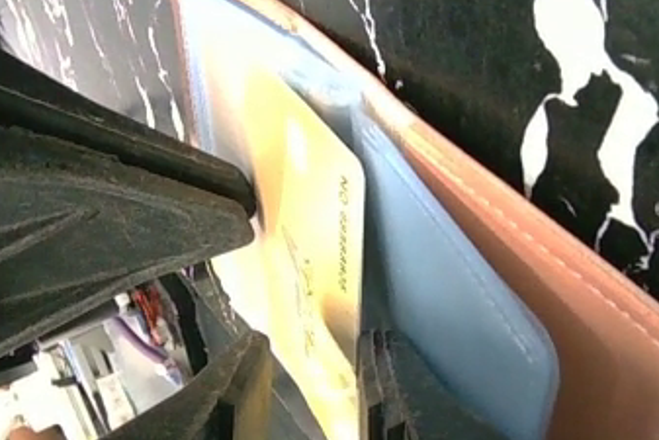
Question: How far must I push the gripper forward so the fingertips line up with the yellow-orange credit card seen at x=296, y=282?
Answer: Along where the gripper points, the separation between its tips and the yellow-orange credit card seen at x=296, y=282 is 2.1 cm.

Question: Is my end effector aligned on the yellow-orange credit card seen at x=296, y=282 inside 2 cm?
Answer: Yes.

